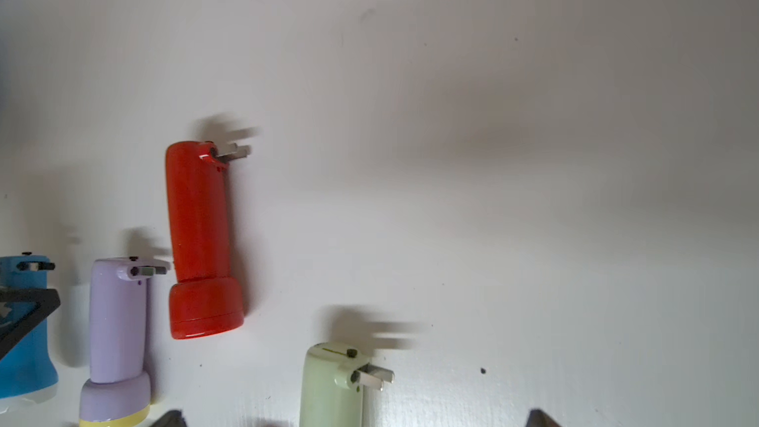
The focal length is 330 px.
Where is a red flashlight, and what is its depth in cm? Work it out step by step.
Pixel: (204, 294)
Edge pixels: (206, 142), (206, 335)
Apparent span = 335 - 142 = 193 px
Physical span ≈ 11.8 cm
Depth = focal length * physical span / apparent span = 330 * 11.8 / 193 = 20.2 cm
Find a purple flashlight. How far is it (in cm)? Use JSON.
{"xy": [114, 393], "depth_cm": 25.1}
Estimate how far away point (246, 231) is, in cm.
23.9
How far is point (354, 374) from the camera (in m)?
0.186
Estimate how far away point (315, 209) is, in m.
0.219
